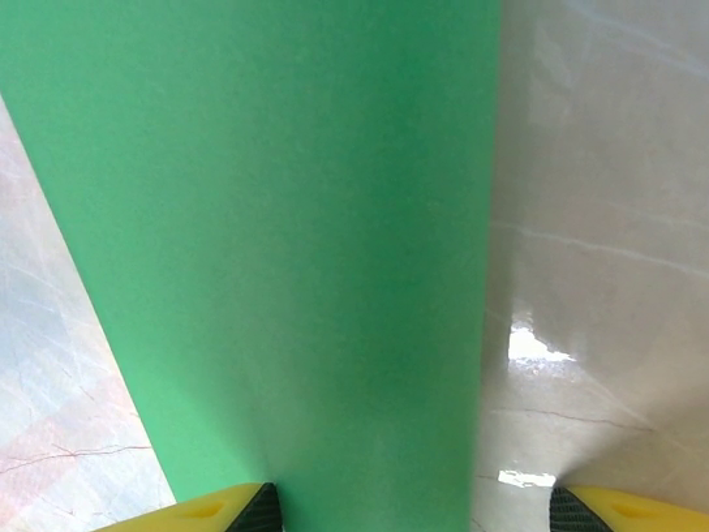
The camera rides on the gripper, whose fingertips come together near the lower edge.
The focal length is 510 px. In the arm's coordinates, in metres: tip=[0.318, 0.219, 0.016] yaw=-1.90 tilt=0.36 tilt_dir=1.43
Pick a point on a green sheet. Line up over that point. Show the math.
Green sheet: pixel (262, 170)
Going straight down, the gripper lands at: (421, 503)
Error right in the image ≈ -0.023 m
Error up in the image ≈ 0.059 m
Image right, in the arm's axes = (cos(yaw), sin(yaw)) = (cos(-1.90), sin(-1.90)) = (-0.323, -0.946)
Image up, in the arm's axes = (-sin(yaw), cos(yaw)) = (0.946, -0.323)
Move = error right × image right + error up × image up = -0.023 × (-0.323, -0.946) + 0.059 × (0.946, -0.323) = (0.063, 0.003) m
Goal = tip + move = (0.318, 0.219) + (0.063, 0.003) = (0.381, 0.222) m
Length of the move = √(0.063² + 0.003²) = 0.063 m
Already lined up (within 0.02 m)? 0.063 ≥ 0.02, so no
